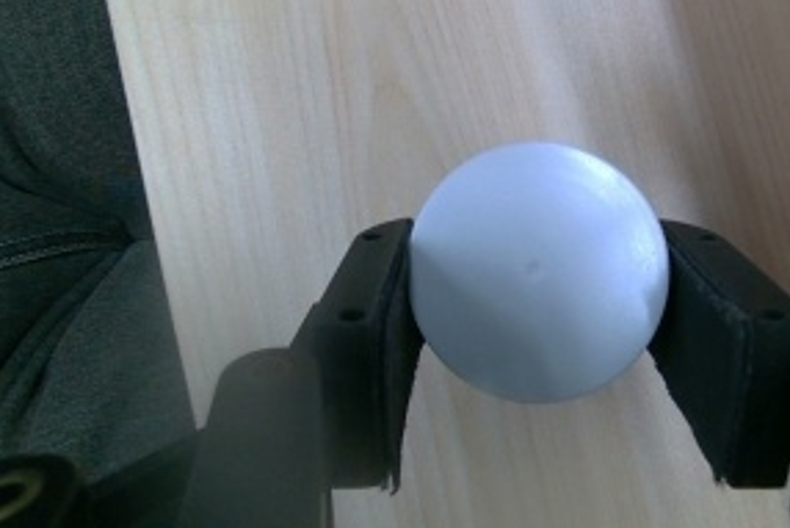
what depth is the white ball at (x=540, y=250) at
8.0 centimetres.
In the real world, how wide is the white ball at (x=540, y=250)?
3.5 centimetres.
